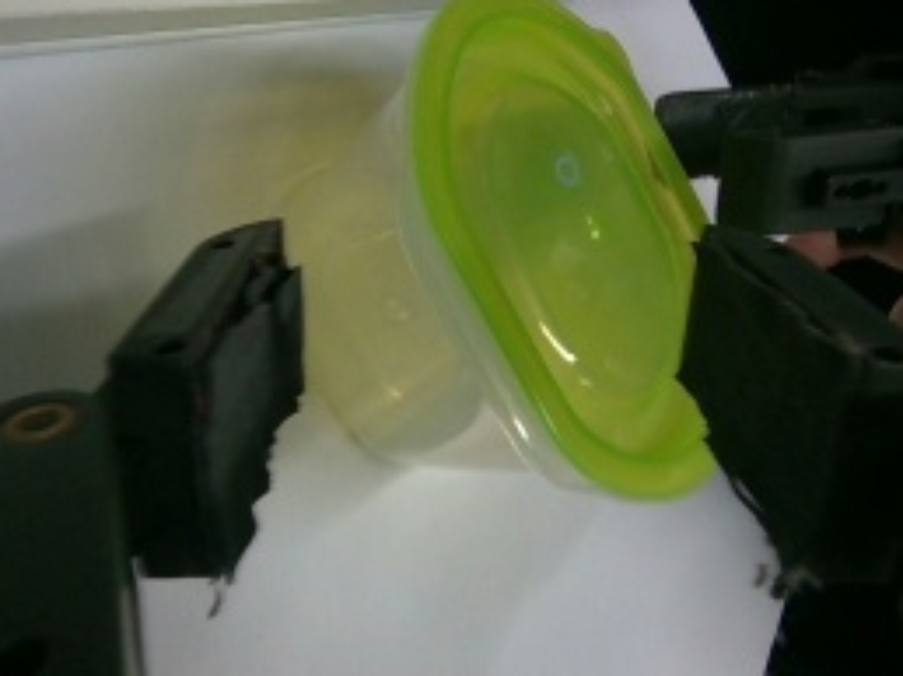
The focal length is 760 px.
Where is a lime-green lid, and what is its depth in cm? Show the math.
Position in the image: (558, 194)
Endpoints: (455, 1), (701, 480)
Span in pixels = √((701 - 455)² + (480 - 1)²) = 538 px
Real span ≈ 10.0 cm
Depth = focal length × real span / span in pixels = 760 × 10.0 / 538 = 14.1 cm
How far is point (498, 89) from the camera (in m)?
0.15
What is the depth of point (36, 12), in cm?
13.0
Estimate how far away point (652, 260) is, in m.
0.17
